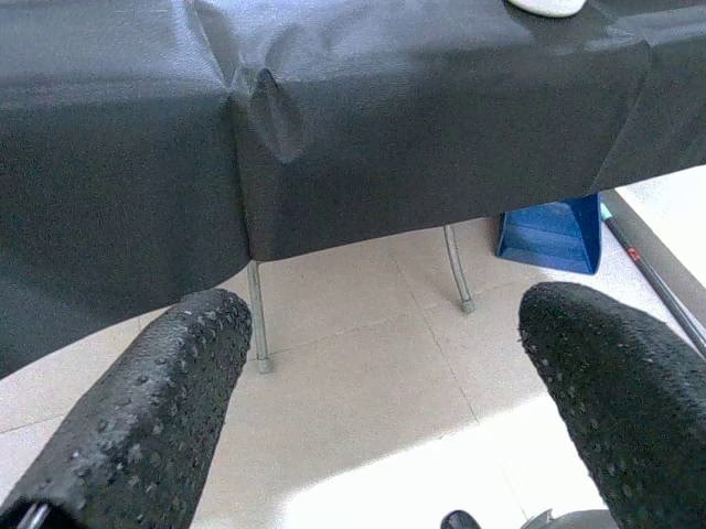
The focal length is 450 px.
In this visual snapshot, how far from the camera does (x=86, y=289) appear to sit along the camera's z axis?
28.2 cm

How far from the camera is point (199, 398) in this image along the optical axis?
0.072 metres

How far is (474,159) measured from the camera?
0.310m

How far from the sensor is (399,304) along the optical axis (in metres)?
0.941

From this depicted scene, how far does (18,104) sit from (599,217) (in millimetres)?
1043

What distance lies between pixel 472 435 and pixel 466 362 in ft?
0.465

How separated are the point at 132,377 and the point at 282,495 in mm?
773

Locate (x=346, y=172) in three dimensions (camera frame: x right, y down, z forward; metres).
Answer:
(-0.005, -0.054, 0.278)

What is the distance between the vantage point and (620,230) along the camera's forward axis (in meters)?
1.139

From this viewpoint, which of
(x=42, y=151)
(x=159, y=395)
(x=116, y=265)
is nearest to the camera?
(x=159, y=395)

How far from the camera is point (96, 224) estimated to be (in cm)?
24.9

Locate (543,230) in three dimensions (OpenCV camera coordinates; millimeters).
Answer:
(443, -68, 1046)

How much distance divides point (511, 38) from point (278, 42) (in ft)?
0.464

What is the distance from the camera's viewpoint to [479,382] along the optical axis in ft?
2.850

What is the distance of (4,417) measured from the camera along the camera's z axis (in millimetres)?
730

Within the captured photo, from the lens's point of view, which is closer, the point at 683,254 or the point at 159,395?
the point at 159,395

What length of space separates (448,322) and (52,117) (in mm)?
819

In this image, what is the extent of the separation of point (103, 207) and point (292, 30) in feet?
0.479

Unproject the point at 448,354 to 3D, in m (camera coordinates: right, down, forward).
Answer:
(0.187, 0.190, 0.893)

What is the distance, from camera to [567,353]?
8.3 centimetres

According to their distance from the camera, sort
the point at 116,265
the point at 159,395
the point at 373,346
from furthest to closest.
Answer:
1. the point at 373,346
2. the point at 116,265
3. the point at 159,395

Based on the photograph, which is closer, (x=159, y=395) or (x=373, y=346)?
(x=159, y=395)

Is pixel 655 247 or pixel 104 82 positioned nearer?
pixel 104 82
